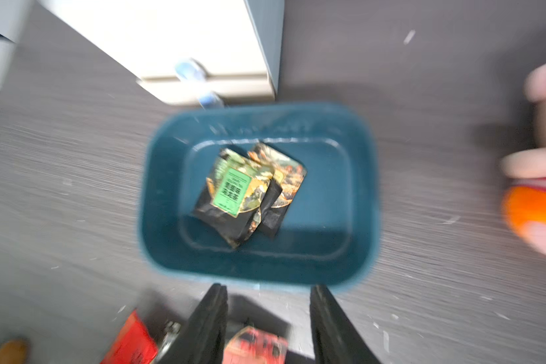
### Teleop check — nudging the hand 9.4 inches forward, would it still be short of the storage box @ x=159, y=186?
No

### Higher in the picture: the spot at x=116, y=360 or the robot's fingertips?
The robot's fingertips

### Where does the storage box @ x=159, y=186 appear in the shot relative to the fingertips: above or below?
Above

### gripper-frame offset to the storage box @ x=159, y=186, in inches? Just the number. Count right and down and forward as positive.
(-5.4, 1.9, 6.3)

